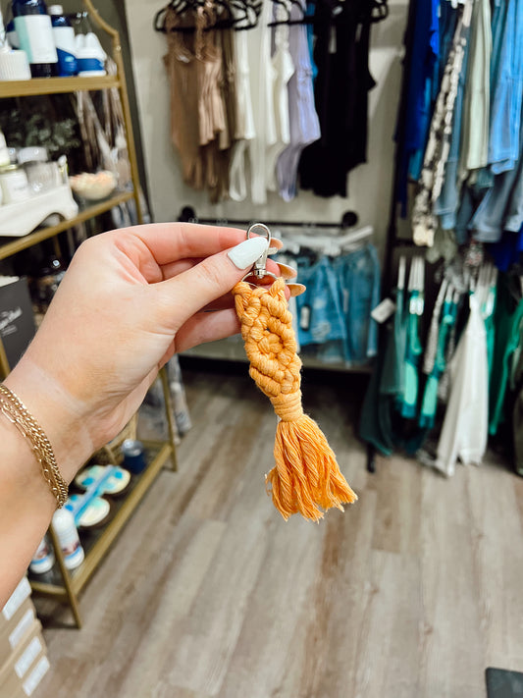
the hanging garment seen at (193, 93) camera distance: 7.1 feet
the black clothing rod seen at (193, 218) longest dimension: 2.1 feet
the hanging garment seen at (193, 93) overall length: 1.8 feet
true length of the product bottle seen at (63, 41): 0.5 feet
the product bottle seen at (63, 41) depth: 5.1 feet
